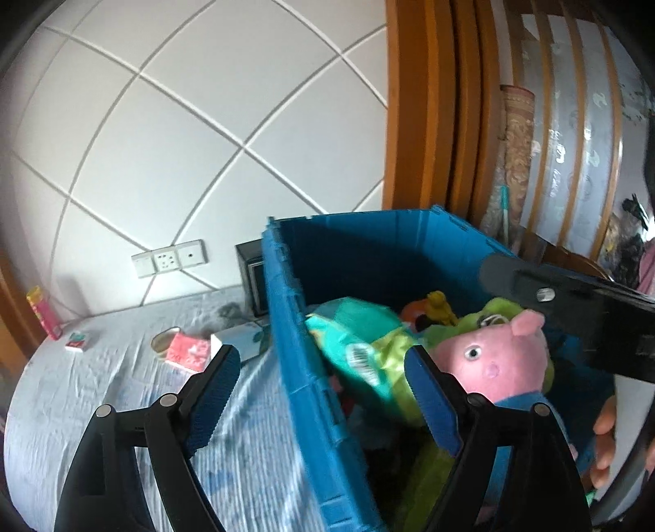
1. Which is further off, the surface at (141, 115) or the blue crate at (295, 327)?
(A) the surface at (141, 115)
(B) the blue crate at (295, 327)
A
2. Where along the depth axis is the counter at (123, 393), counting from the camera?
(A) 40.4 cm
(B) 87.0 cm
A
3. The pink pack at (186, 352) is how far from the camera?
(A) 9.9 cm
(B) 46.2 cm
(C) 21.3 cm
B
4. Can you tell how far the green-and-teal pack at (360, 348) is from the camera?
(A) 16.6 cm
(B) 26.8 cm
A
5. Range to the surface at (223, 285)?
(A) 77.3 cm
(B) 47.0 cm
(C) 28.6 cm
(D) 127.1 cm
A
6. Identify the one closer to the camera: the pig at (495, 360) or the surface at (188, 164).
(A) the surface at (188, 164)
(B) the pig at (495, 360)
B
